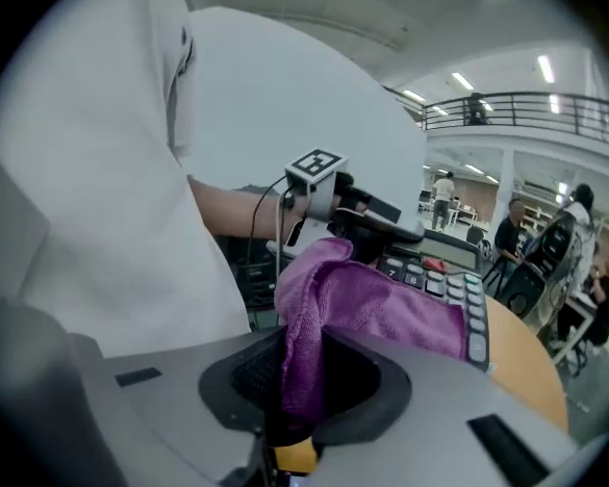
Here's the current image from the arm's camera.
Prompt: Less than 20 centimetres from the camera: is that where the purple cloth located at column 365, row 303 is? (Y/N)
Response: Y.

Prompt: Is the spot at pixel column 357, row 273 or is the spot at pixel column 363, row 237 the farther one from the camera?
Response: The spot at pixel column 363, row 237.

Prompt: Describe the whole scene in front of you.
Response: A purple cloth is held in the gripper and lies partly over a calculator with grey and black keys and a red one. Next to it, a person in pale clothing has an arm stretched out, with a device bearing a black-and-white square marker near the wrist. Behind them is a bright indoor space with several people, ceiling lights and an upper level with a dark railing.

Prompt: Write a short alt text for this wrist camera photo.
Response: A gripper holds a purple cloth over a large calculator, with a person beside it and a busy open room behind.

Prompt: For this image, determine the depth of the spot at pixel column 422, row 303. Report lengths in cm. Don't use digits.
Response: Ten centimetres.

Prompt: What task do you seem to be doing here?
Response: Wiping a calculator with a cloth

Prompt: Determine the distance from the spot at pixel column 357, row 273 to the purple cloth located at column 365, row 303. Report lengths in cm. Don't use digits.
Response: Two centimetres.

